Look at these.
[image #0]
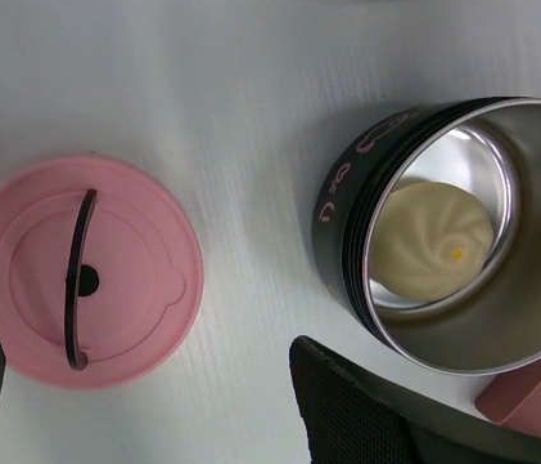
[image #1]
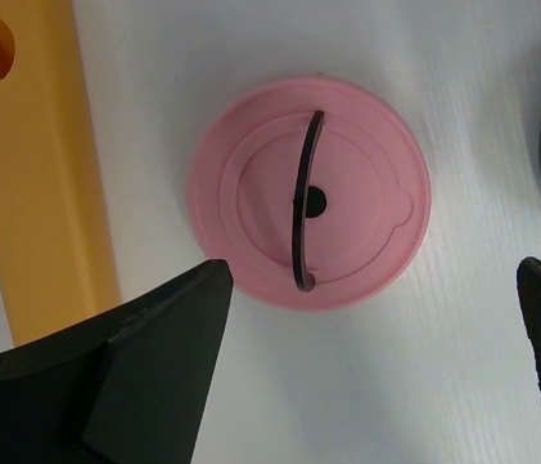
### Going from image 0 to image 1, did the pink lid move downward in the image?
No

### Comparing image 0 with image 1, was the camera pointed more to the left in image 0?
No

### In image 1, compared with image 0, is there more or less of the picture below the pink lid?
More

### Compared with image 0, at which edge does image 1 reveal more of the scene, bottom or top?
Bottom

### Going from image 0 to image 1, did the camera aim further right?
No

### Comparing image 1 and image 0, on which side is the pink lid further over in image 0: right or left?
Left

